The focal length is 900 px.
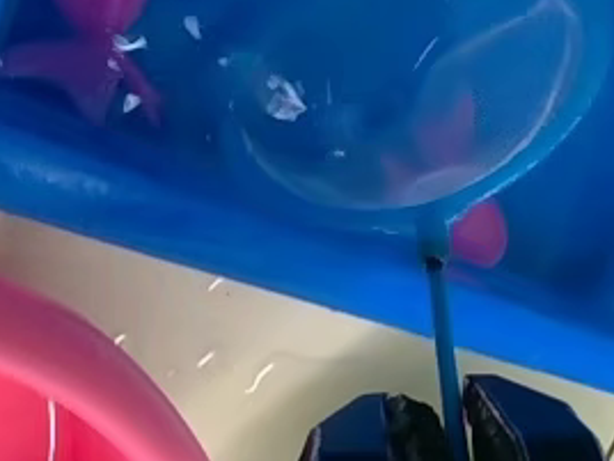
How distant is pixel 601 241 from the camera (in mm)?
239

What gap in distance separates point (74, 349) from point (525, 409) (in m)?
0.060

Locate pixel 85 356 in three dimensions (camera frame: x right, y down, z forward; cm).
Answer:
(-2.8, 1.6, 11.5)

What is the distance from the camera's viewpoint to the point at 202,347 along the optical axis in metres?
0.207

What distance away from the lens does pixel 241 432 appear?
8.54 inches

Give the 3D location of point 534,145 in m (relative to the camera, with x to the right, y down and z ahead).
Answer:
(0.040, -0.015, 0.157)

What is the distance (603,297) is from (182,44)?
13.0 centimetres

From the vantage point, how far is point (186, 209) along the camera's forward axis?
131 millimetres

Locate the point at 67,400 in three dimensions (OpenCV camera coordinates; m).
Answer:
(-0.029, 0.021, 0.110)

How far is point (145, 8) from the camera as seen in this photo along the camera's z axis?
0.177 m

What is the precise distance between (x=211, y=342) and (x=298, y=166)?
56mm

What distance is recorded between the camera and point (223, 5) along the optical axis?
0.183 meters

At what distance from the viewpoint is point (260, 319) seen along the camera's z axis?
0.695 feet

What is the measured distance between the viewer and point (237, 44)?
0.608ft

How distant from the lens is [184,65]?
0.182m
